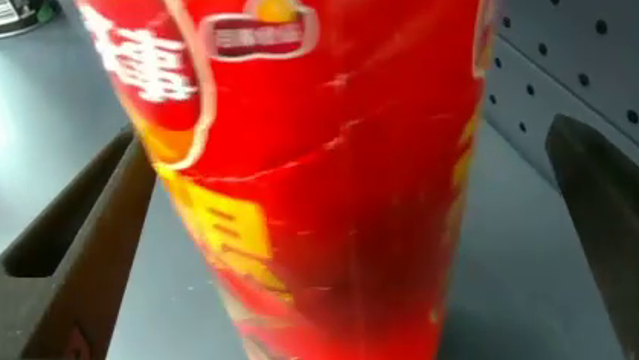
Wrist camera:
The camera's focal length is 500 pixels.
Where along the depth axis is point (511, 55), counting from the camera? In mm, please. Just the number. 232
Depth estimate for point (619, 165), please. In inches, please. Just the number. 3.9
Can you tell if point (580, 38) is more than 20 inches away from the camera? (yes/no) No
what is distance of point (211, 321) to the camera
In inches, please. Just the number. 8.3
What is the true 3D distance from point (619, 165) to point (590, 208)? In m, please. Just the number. 0.010
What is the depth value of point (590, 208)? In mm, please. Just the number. 102
